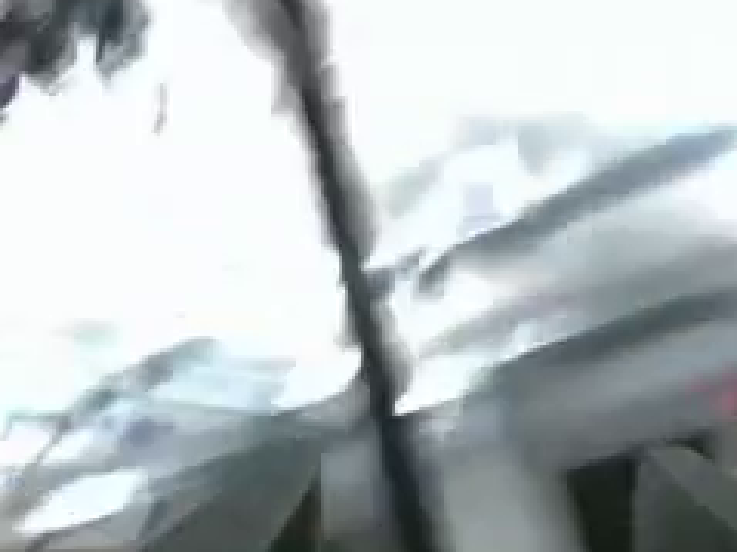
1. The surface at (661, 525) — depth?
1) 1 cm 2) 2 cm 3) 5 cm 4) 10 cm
4
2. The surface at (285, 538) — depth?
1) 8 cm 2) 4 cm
1
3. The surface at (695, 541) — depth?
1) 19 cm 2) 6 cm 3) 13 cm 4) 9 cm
4
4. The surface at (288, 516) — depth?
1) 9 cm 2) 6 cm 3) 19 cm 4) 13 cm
1
